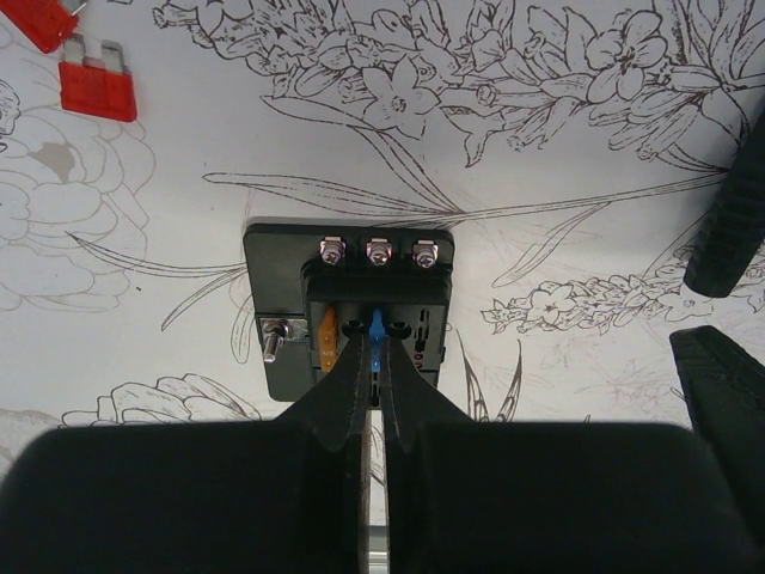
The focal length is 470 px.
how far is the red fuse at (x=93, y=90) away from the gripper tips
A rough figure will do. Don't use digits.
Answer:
eleven centimetres
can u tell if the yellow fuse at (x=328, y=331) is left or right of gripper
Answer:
left
